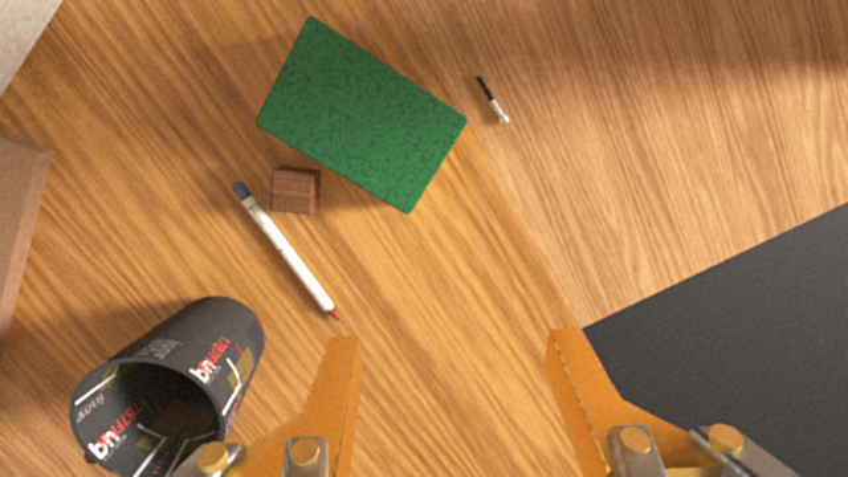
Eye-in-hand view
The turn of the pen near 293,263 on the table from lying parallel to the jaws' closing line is 60 deg.
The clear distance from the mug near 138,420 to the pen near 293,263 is 0.041m.
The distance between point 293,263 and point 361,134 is 0.097m.
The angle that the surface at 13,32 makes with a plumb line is 0 deg.
